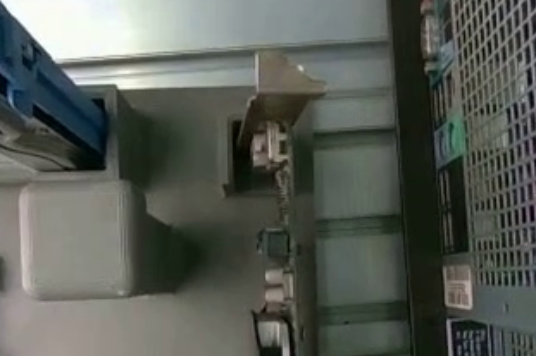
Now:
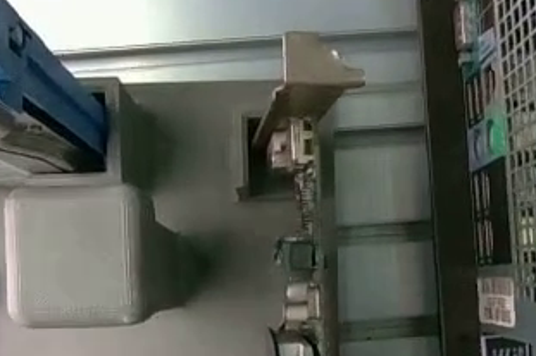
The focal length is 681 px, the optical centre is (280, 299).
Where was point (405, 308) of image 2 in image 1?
[380, 295]
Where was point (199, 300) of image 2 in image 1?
[189, 287]
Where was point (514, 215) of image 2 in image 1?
[470, 208]
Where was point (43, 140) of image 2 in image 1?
[50, 141]
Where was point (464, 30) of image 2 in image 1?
[429, 41]
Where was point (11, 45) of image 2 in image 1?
[24, 61]
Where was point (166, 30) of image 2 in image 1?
[160, 40]
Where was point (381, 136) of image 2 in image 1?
[357, 137]
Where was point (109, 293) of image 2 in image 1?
[106, 270]
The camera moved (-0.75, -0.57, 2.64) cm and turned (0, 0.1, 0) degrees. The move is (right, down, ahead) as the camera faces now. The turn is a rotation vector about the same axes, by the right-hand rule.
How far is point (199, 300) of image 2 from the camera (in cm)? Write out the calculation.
Match in image 1: (189, 287)
Lens distortion: small
Without the rotation = (189, 287) rotated by (0, -0.1, 0) degrees = (188, 287)
Shift in y = 287 - 300 = -13 px
Pixels from centre = 287 - 299 = -12 px
Depth = (focal length * move down - pixels from centre * move ahead) / shift = (681 * (-0.57) - (-12) * 2.64) / (-13) = (-388.17 - (-31.68)) / (-13) = -356.49 / (-13) = 27.4 cm
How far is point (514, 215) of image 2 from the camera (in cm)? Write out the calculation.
Match in image 1: (470, 208)
Lens distortion: small
Without the rotation = (470, 208) rotated by (0, -0.1, 0) degrees = (469, 208)
Shift in x = 469 - 514 = -45 px
Pixels from centre = 469 - 280 = 189 px
Depth = (focal length * move right - pixels from centre * move ahead) / shift = (681 * (-0.75) - 189 * 2.64) / (-45) = (-510.75 - 498.96) / (-45) = -1009.71 / (-45) = 22.4 cm
